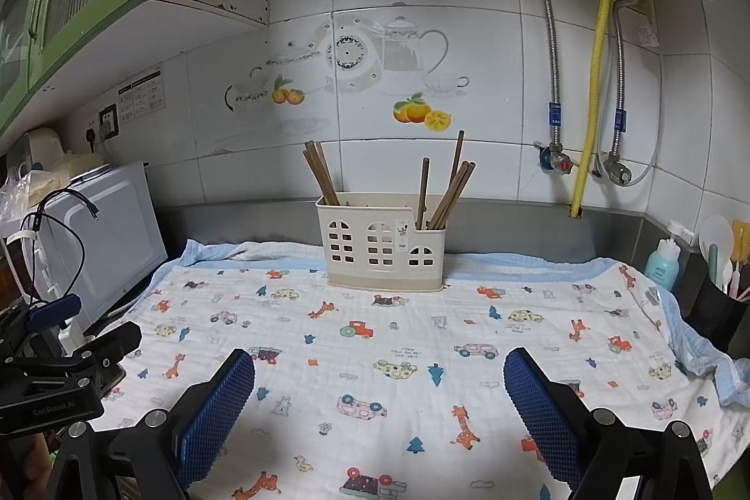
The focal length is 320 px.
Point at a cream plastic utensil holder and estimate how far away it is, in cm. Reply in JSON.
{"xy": [373, 244], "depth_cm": 47.8}
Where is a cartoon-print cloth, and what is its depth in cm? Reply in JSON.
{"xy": [378, 442], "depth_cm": 27.9}
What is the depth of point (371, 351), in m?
0.396
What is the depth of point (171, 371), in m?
0.352
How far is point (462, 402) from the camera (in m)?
0.315
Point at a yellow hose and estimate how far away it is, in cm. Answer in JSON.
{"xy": [577, 190], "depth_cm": 50.9}
